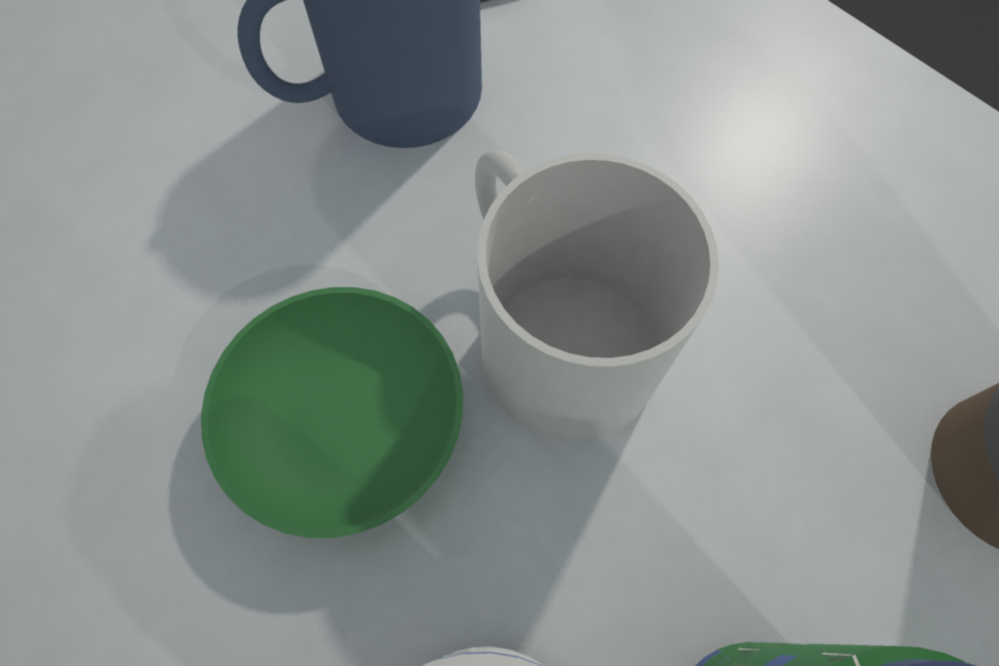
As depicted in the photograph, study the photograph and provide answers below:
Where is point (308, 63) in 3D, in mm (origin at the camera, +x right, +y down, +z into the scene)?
(-111, -157, 426)

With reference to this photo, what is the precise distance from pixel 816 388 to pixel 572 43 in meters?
0.240

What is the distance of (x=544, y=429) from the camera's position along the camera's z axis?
330mm

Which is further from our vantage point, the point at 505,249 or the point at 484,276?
the point at 505,249

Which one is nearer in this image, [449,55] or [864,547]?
[864,547]

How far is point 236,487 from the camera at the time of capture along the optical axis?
30.8 cm

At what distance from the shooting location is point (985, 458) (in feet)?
0.986

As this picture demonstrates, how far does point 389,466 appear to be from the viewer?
331mm

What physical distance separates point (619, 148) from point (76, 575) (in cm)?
33.5

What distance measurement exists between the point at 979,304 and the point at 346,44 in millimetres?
336

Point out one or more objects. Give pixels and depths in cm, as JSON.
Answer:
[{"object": "bowl", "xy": [332, 412], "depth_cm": 34.1}]

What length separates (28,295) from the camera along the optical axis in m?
0.368

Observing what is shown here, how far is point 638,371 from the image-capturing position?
25.7 centimetres

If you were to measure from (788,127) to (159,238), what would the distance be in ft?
1.137

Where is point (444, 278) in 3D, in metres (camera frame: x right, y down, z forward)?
(-0.028, -0.028, 0.373)

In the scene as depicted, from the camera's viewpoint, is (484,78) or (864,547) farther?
(484,78)

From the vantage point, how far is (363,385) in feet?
1.137

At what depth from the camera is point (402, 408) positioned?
34.2cm
